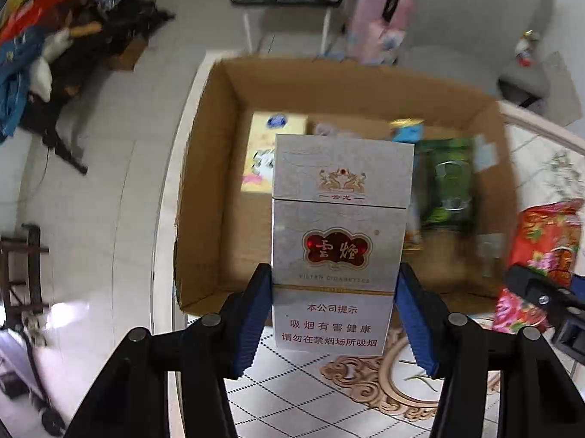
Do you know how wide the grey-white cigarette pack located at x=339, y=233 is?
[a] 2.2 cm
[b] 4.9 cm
b
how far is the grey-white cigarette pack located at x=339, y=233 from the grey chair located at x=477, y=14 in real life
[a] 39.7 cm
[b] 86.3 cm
b
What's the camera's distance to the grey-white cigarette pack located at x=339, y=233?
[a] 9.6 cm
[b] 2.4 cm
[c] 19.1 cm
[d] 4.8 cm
a
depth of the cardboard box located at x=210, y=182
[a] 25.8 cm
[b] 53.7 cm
a
